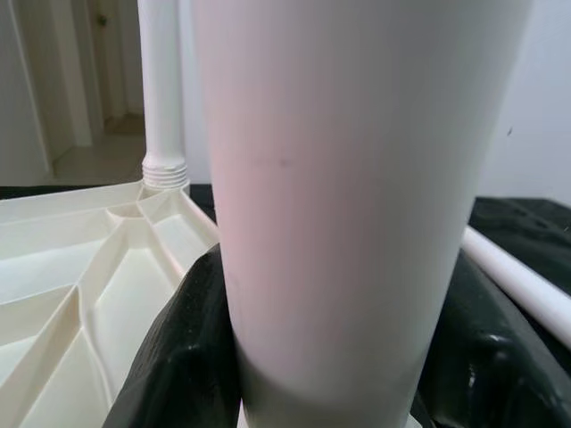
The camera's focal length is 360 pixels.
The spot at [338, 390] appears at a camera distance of 2.2 inches.
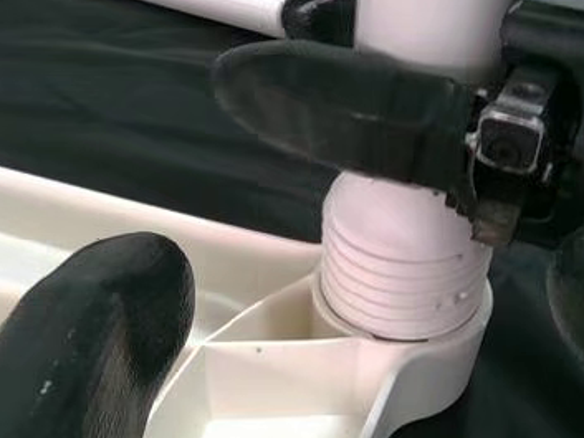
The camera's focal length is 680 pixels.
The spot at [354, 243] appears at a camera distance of 7.0 inches.
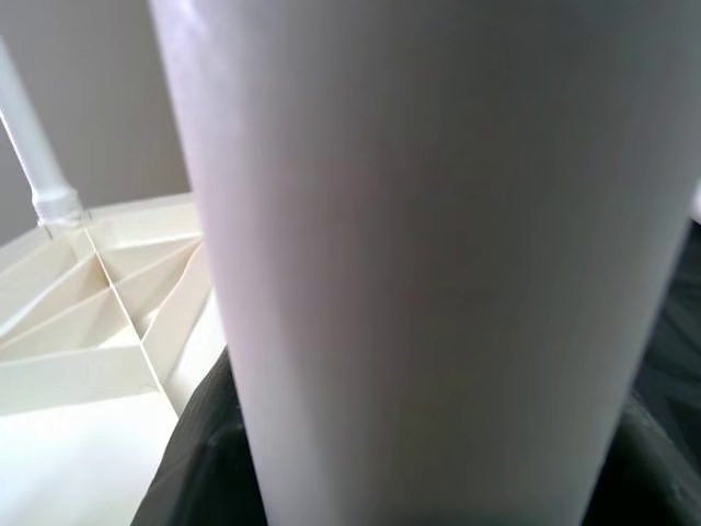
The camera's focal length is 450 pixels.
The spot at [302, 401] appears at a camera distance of 2.2 inches.
